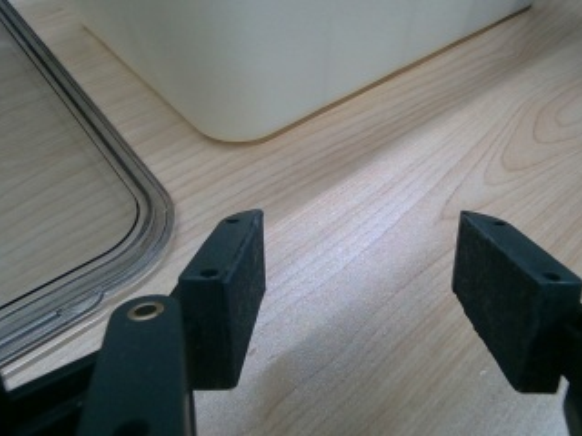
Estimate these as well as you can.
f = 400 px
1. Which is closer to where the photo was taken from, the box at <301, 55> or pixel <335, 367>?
pixel <335, 367>
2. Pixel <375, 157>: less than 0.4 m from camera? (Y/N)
Y
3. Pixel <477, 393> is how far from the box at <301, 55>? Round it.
0.14 m
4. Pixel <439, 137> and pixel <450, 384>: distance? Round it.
0.12 m
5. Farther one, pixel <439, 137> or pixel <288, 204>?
pixel <439, 137>
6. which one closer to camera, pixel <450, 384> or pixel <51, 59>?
pixel <450, 384>
